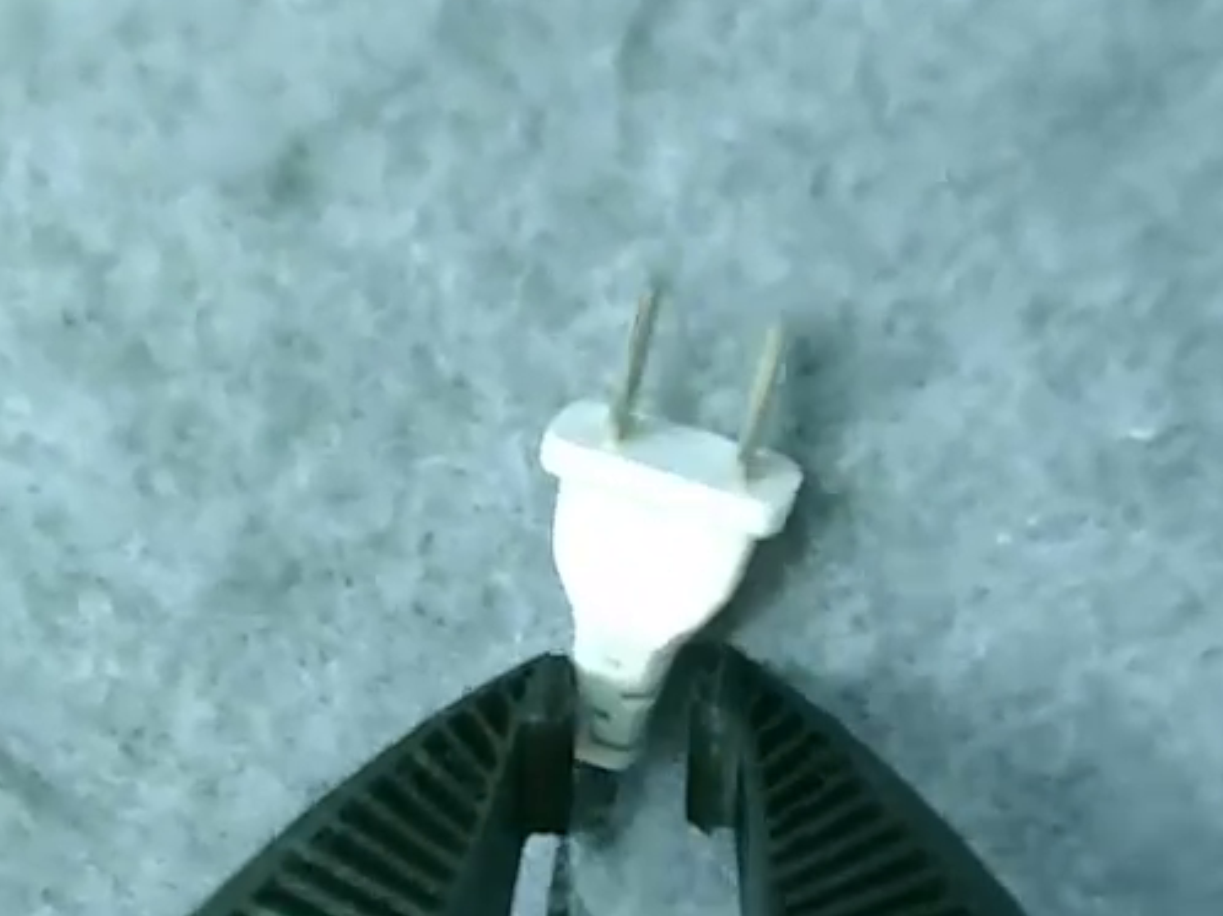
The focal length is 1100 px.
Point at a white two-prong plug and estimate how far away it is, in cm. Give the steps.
Location: (654, 531)
Edge pixels: (541, 453), (739, 581)
Apparent size = √((739 - 541)² + (581 - 453)²) = 236 px
True size ≈ 2.2 cm
Depth = focal length · true size / apparent size = 1100 · 2.2 / 236 = 10.3 cm
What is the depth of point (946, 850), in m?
0.093
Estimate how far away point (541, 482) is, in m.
0.117
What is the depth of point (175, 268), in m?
0.118
